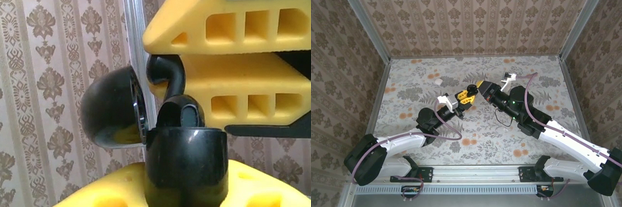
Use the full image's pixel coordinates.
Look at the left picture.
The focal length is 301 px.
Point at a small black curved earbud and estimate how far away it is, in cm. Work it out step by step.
Pixel: (162, 69)
Edges: (147, 77), (185, 77)
Apparent size = 185 - 147 = 38 px
Real size: about 1.4 cm
Depth = focal length * real size / apparent size = 301 * 1.4 / 38 = 11.1 cm
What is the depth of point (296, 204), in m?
0.065
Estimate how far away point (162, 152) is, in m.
0.066
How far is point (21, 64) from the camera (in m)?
0.606
